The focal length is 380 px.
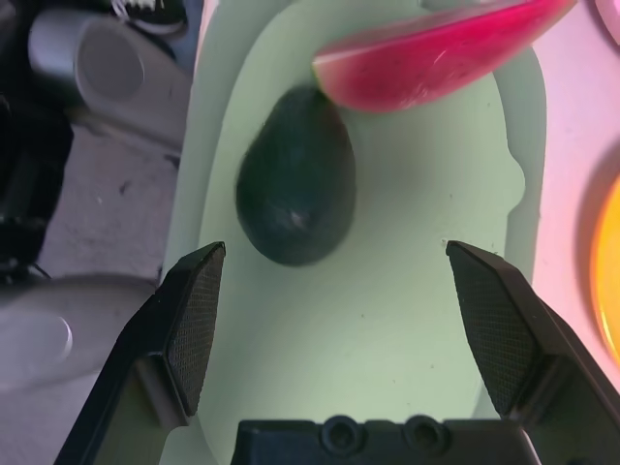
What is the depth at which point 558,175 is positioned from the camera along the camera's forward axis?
0.223 m

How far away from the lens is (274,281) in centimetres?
20.7

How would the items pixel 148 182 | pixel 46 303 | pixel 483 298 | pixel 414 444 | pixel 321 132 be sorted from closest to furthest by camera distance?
pixel 414 444 → pixel 483 298 → pixel 321 132 → pixel 46 303 → pixel 148 182

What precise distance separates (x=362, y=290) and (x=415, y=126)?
9.9cm

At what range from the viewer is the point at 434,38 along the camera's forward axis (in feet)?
0.572

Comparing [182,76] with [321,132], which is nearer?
[321,132]

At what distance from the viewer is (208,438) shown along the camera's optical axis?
0.647 ft

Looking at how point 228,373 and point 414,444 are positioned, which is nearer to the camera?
point 414,444

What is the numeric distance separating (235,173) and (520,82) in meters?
0.175

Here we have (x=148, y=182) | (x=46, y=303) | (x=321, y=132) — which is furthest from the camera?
(x=148, y=182)

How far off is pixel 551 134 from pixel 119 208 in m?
0.945

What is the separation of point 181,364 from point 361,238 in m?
0.141

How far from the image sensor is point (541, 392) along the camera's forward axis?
8.0 cm

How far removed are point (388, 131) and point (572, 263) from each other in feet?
0.433

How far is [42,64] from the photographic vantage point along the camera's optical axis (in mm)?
287

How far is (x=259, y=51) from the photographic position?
0.711 ft

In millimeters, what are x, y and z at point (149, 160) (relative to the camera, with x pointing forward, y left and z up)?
(960, 392, 181)

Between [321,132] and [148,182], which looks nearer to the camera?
[321,132]

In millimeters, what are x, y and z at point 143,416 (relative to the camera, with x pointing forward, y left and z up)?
(80, 34, -39)

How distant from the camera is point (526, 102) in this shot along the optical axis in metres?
0.224

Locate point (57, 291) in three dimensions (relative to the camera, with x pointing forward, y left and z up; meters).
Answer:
(0.341, 0.223, -0.053)

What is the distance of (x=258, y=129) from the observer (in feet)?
0.701

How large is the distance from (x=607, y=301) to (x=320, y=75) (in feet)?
0.679
